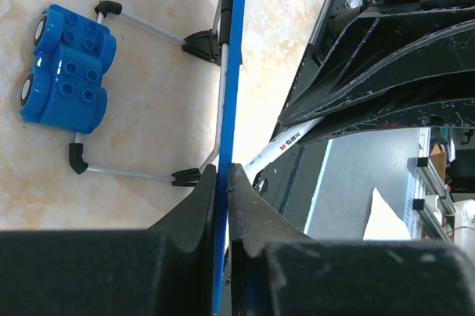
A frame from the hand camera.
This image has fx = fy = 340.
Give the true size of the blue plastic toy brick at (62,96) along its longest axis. approx. 9.1 centimetres
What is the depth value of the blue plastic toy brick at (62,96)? approx. 23.5 centimetres
